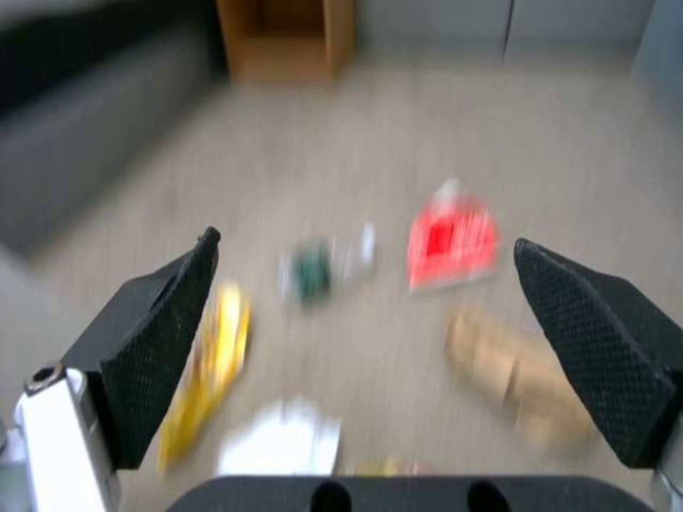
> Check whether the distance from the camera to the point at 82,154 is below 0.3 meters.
No.
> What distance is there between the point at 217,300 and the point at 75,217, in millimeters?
That's roughly 450 millimeters.
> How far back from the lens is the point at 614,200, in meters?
Somewhere near 0.667 meters.
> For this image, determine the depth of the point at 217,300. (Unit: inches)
I'd estimate 23.3 inches.
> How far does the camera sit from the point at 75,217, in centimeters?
Roughly 77.8 centimeters.
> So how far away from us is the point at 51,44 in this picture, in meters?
Estimated at 0.706 meters.
